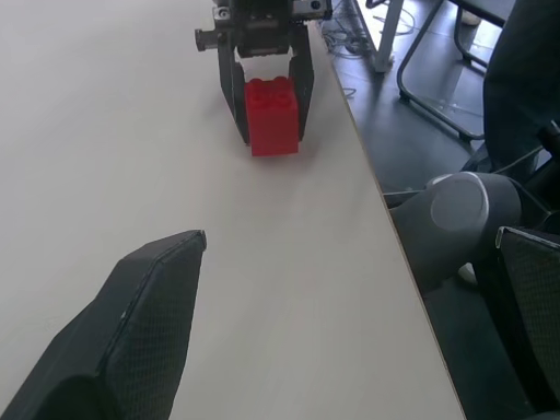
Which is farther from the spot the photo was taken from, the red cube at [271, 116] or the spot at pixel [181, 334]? The red cube at [271, 116]
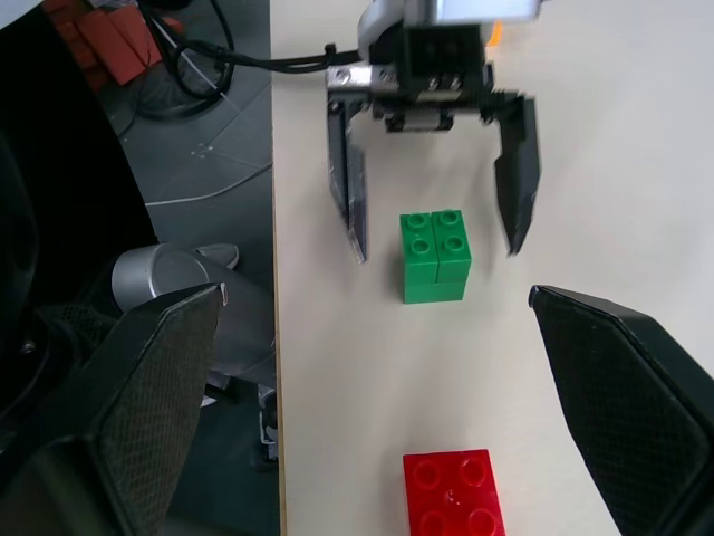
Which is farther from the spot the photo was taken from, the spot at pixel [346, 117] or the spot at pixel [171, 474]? The spot at pixel [346, 117]
